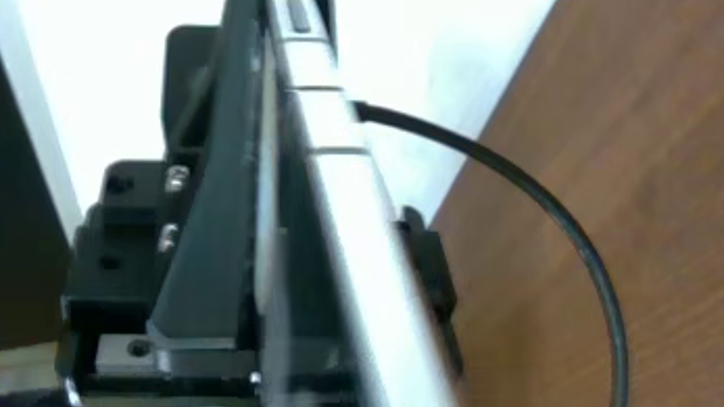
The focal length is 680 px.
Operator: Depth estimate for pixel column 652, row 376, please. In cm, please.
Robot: The depth is 46.1 cm.
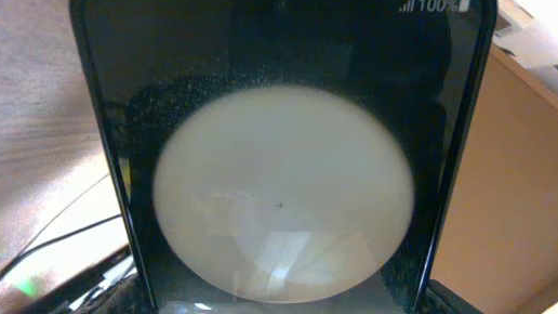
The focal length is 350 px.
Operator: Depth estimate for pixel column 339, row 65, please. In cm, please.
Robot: The depth is 6.6 cm.
